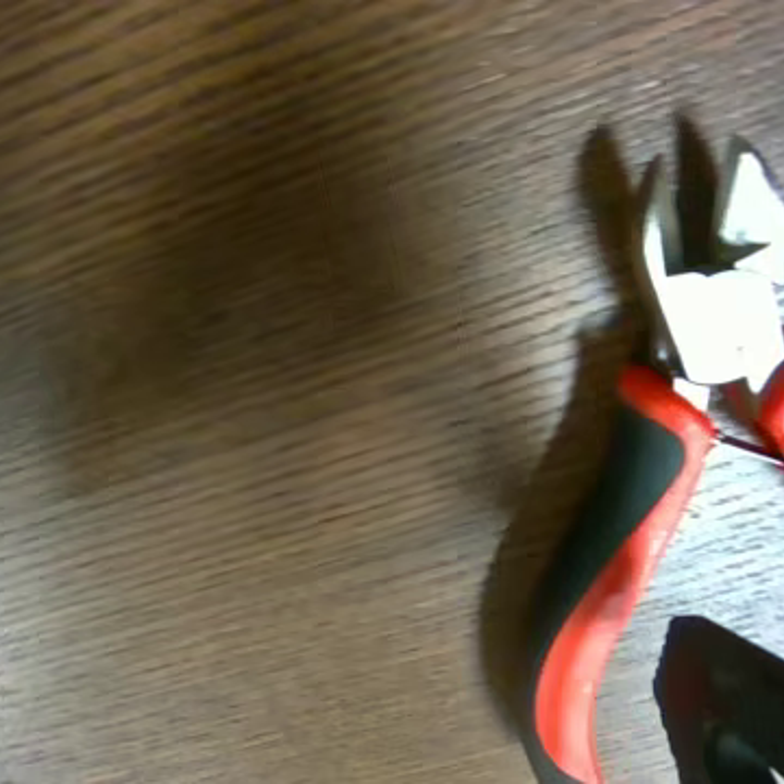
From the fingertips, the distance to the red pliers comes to 0.067 m.
